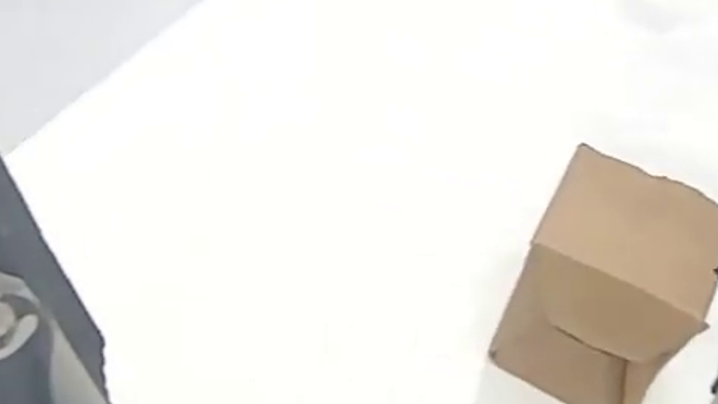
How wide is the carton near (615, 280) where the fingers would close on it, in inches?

2.9 in

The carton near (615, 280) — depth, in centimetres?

28.9 cm

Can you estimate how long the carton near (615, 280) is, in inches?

4.6 in

